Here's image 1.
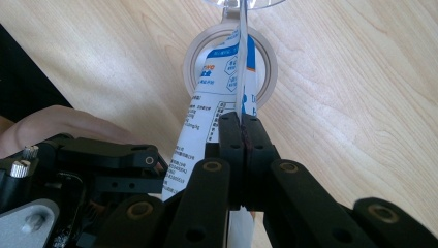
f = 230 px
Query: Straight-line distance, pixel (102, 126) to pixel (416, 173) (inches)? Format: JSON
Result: {"result_in": 14.9}
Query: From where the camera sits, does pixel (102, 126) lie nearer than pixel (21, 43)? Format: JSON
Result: {"result": true}
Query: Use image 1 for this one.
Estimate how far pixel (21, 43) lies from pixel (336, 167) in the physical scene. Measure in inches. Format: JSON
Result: {"result_in": 16.7}
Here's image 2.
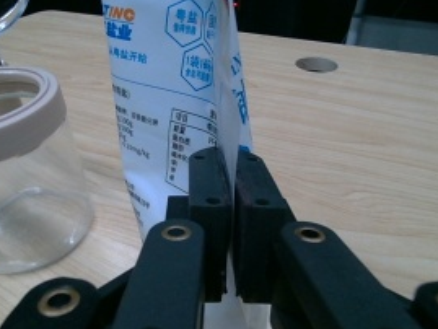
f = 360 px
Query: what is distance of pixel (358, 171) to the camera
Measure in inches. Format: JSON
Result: {"result_in": 10.6}
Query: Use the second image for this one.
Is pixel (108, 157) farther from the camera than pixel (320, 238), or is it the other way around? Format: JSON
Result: {"result": "pixel (108, 157)"}
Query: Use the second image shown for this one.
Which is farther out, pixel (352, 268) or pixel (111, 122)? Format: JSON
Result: {"result": "pixel (111, 122)"}
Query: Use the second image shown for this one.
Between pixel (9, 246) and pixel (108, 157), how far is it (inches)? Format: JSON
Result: {"result_in": 4.7}
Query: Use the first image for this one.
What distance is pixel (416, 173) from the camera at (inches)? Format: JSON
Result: {"result_in": 11.7}
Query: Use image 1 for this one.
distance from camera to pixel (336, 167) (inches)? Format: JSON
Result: {"result_in": 11.6}
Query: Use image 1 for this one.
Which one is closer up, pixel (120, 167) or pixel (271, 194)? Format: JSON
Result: {"result": "pixel (271, 194)"}
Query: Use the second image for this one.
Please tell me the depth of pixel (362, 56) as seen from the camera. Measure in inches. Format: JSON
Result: {"result_in": 18.0}
